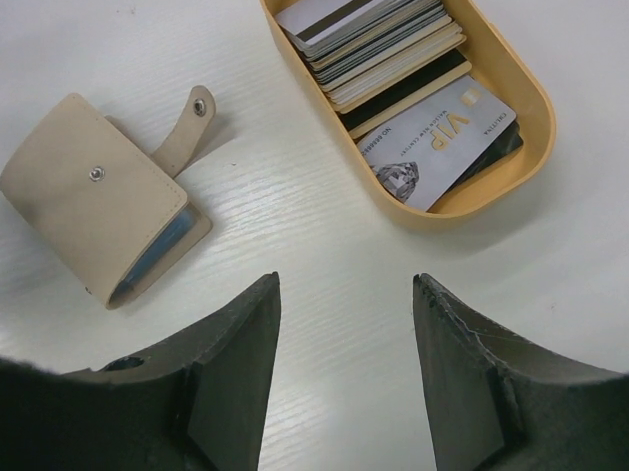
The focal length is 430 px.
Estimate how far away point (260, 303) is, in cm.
11.3
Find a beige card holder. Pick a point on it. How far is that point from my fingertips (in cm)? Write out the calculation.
Where the fingertips would meet: at (345, 281), depth ≈ 15.0 cm
Beige card holder: at (94, 193), depth ≈ 24.0 cm
Ahead = object depth − fingertip depth = 24.0 − 15.0 = 9.0 cm
Right of the fingertips ≈ -14.1 cm
Down from the fingertips ≈ -3.9 cm
Straight-line distance = √(ahead² + right² + down²) = √(9.0² + (-14.1)² + (-3.9)²) = 17.2 cm
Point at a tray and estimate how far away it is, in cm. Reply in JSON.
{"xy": [500, 71], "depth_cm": 24.4}
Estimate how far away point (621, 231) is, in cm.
24.7
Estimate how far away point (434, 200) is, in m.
0.24
